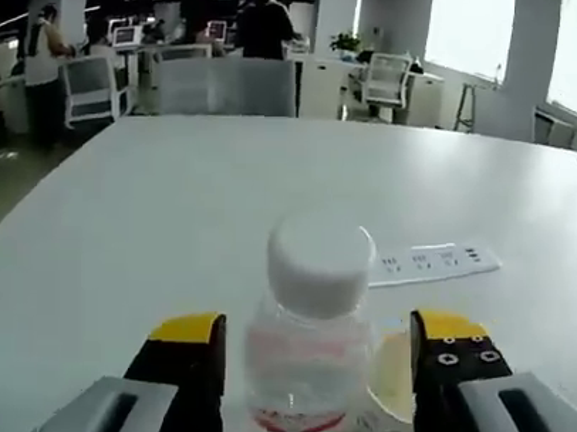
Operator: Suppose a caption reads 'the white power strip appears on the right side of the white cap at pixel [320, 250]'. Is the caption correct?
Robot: Yes
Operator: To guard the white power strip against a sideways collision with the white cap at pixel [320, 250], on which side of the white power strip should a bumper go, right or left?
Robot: Left
